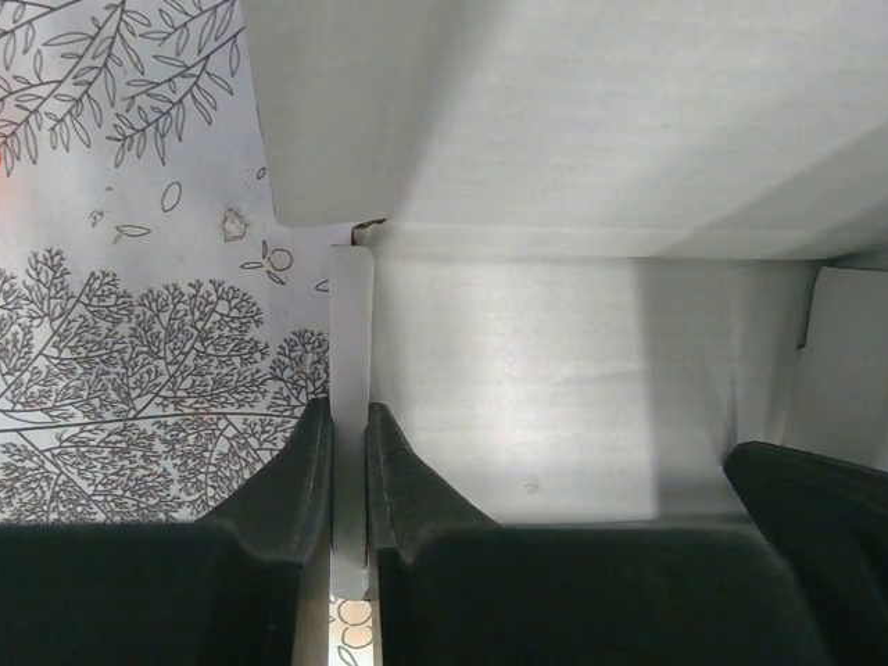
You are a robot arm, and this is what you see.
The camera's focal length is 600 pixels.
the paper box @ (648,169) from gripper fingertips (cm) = 8.5
